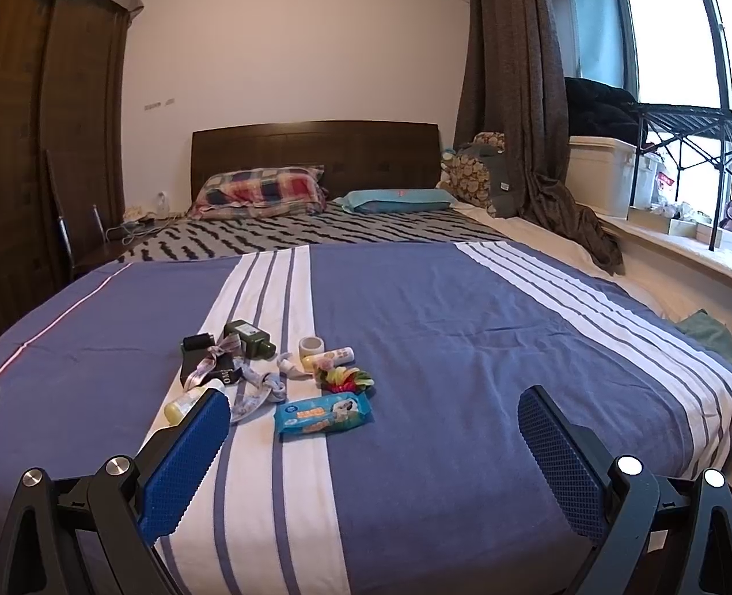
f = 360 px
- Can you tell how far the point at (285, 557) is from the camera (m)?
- 0.225 m
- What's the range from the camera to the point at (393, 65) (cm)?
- 182.1 cm
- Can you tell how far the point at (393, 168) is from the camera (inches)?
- 78.4 in
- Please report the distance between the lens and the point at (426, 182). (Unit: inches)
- 80.2 in
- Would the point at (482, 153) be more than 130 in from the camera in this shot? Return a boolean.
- false
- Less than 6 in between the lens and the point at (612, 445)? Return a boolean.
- false
